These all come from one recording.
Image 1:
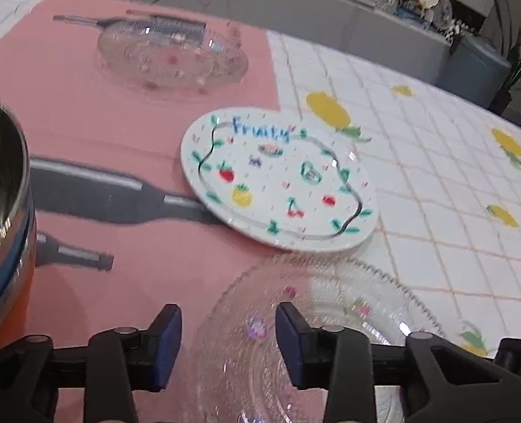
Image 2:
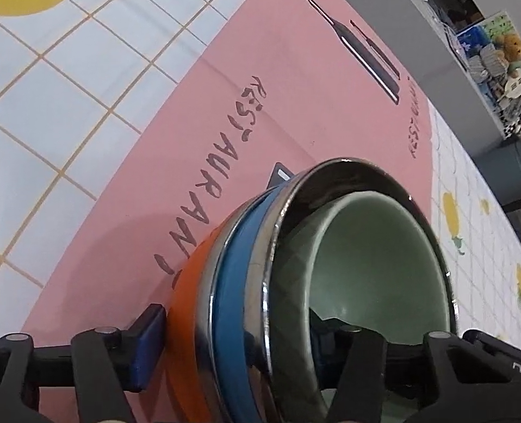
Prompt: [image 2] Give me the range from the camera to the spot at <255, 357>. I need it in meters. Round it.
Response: 0.10 metres.

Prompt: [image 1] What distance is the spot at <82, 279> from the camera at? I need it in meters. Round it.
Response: 0.18 metres.

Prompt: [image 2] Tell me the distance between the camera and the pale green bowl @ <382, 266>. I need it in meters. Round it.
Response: 0.19 metres.

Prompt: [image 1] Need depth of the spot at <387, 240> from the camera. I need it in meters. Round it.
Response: 0.28 metres.

